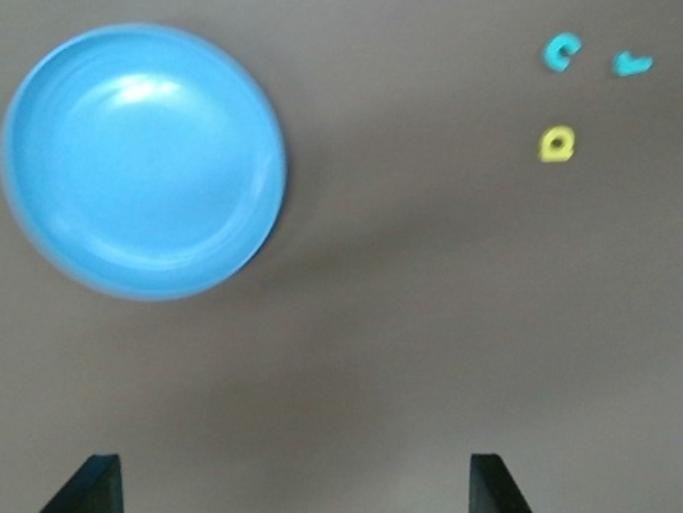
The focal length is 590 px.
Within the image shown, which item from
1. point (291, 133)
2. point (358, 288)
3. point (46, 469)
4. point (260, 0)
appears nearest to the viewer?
point (260, 0)

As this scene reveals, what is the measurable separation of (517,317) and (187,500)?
13.53 inches

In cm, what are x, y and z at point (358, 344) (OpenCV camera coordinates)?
(1.4, 7.5, 50.7)

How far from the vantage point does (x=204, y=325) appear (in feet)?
1.60

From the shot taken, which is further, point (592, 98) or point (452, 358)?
point (452, 358)

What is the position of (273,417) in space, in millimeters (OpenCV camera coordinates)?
(-61, 143, 525)

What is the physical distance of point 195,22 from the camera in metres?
0.41

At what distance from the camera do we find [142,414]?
1.680 feet

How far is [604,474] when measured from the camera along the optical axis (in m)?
0.58

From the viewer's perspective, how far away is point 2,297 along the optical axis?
0.47m

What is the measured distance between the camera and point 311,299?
0.49m

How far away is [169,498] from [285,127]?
0.36 meters

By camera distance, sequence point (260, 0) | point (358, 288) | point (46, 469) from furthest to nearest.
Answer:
point (46, 469), point (358, 288), point (260, 0)

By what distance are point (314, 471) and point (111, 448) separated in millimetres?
182

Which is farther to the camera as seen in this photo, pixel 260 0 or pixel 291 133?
pixel 291 133

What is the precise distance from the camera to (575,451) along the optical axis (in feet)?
1.86

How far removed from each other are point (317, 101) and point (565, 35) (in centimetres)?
19.1

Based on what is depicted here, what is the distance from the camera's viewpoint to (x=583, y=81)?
0.45m

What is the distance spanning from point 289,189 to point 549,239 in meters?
0.22

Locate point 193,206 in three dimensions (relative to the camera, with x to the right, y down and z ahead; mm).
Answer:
(-112, -38, 447)

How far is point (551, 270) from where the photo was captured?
50.0 centimetres

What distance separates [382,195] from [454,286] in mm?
101

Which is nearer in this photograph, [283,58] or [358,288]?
[283,58]
